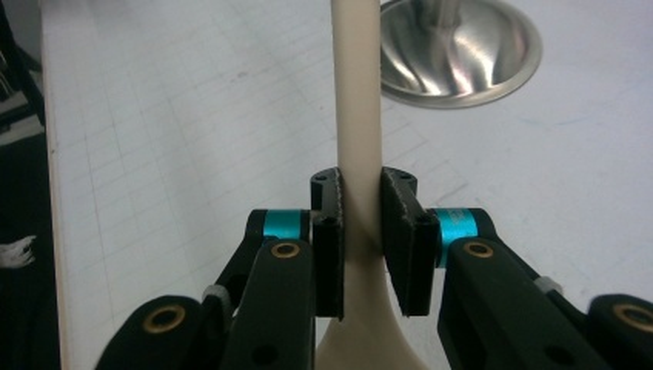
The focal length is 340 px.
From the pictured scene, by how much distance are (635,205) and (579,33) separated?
0.15 m

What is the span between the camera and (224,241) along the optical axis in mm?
200

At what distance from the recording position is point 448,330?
2.75 inches

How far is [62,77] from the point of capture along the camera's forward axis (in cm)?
31.8

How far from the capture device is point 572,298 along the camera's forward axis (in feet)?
0.51

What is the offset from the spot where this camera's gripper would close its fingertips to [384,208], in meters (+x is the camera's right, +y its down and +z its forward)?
(0.009, -0.001, -0.011)

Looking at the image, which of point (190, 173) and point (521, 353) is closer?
point (521, 353)

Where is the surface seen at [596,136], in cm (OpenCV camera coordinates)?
(16.5, -3.0, 20.1)

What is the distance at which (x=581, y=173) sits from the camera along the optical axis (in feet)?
0.62

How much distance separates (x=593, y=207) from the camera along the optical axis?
0.18 m

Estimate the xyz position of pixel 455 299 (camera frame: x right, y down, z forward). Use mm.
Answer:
(26, 23, 67)

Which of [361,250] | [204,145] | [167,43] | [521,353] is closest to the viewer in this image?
[521,353]

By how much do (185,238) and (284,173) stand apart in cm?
7.3

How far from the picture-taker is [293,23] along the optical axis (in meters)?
0.31

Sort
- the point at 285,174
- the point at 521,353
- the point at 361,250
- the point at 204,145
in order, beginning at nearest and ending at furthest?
the point at 521,353 → the point at 361,250 → the point at 285,174 → the point at 204,145

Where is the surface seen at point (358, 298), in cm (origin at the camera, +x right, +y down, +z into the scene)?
(0.9, 3.2, 9.6)

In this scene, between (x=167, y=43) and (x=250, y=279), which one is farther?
(x=167, y=43)

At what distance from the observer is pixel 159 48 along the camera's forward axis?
1.051 feet

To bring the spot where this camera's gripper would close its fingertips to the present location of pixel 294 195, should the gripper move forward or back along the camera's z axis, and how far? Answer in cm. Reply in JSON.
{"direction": "forward", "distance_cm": 9.8}

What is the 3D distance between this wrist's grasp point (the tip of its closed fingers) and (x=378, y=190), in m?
0.01

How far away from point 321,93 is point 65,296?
0.697 ft

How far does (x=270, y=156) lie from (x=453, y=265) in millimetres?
179

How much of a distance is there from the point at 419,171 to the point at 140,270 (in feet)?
0.59

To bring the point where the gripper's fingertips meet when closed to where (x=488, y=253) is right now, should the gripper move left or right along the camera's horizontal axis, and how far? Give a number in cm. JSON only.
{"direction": "right", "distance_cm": 2.3}

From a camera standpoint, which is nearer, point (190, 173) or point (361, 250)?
point (361, 250)

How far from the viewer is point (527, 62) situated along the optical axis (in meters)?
0.24

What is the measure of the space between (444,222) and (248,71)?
0.813 feet
